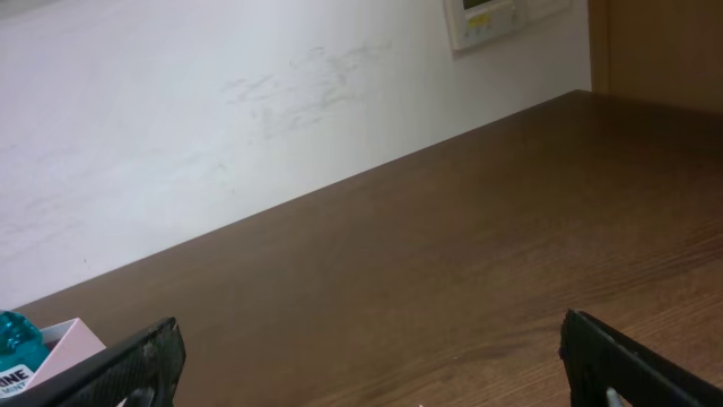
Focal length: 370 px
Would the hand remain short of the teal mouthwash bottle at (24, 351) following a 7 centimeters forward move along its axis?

Yep

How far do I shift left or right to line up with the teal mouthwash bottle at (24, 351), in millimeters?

Left by 252 millimeters

